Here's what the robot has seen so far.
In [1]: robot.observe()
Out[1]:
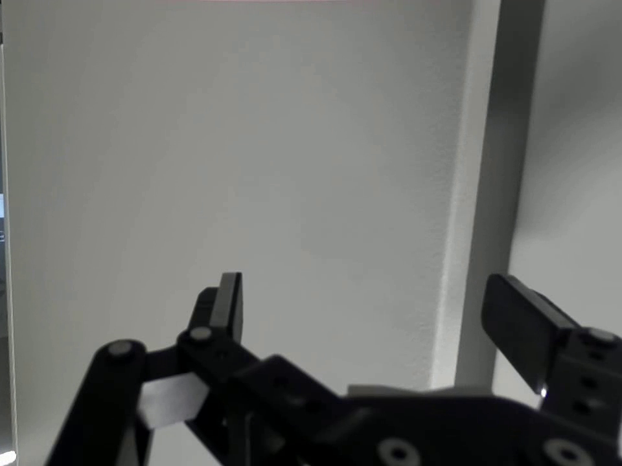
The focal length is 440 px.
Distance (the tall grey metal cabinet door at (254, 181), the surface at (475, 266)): 132 mm
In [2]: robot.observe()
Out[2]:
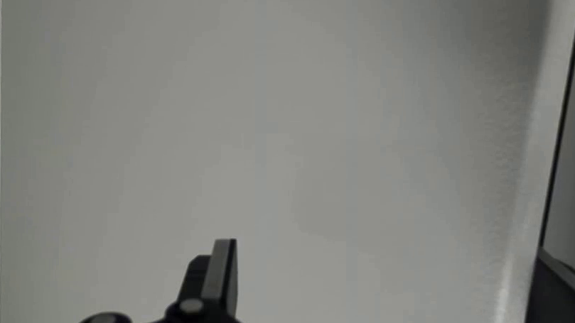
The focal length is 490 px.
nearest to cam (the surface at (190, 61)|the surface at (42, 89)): The surface at (190, 61)
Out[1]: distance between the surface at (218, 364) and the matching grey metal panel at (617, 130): 145 mm
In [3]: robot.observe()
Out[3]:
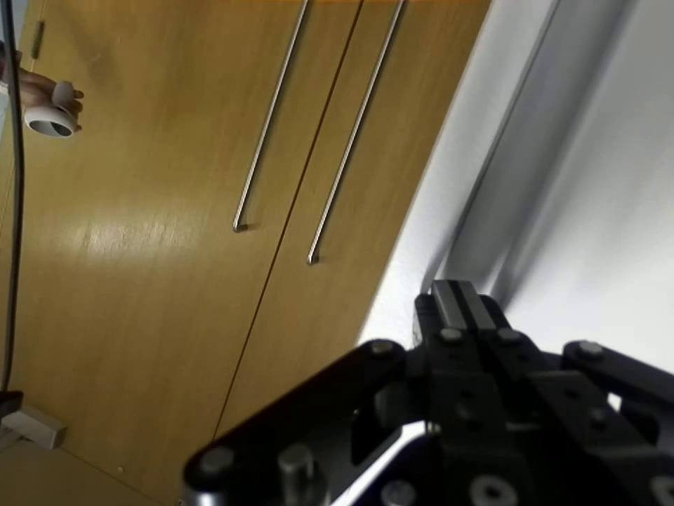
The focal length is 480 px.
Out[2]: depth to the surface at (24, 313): 549 mm
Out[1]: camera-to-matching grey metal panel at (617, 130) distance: 152 mm
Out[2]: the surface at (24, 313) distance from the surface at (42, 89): 266 mm
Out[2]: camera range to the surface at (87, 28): 414 mm
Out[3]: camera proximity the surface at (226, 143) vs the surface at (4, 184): The surface at (226, 143)
